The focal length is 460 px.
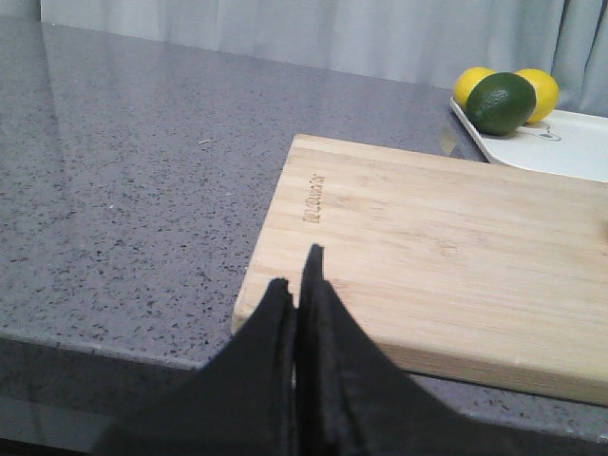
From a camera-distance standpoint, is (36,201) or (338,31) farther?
(338,31)

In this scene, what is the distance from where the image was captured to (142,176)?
1.096 ft

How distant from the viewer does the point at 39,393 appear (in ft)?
0.660

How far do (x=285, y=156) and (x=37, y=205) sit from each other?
0.195 m

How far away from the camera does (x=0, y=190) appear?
0.954 ft

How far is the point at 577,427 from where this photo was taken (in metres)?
0.187

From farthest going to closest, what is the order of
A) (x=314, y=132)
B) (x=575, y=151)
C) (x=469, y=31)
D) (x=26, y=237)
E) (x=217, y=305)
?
(x=469, y=31), (x=575, y=151), (x=314, y=132), (x=26, y=237), (x=217, y=305)

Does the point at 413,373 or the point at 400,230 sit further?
the point at 400,230

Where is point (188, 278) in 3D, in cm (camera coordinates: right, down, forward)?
(-5.9, 3.7, 23.8)

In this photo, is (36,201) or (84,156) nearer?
(36,201)

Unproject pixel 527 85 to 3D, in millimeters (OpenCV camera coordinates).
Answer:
(244, -134, 515)

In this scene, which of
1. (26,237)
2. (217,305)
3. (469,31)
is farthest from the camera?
(469,31)

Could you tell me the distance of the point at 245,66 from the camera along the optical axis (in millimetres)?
708

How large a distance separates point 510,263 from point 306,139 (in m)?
0.199

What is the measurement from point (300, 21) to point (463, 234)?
1.816ft

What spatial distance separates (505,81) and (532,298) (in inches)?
13.62

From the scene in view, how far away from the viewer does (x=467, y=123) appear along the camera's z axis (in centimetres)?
52.5

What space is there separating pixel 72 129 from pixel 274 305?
1.164 ft

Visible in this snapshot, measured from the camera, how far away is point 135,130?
1.347 feet

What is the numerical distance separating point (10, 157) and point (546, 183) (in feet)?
1.337

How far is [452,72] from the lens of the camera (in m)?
0.747

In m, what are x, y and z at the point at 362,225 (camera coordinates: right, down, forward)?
(0.035, 0.011, 0.278)

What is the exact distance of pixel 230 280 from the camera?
0.791 ft
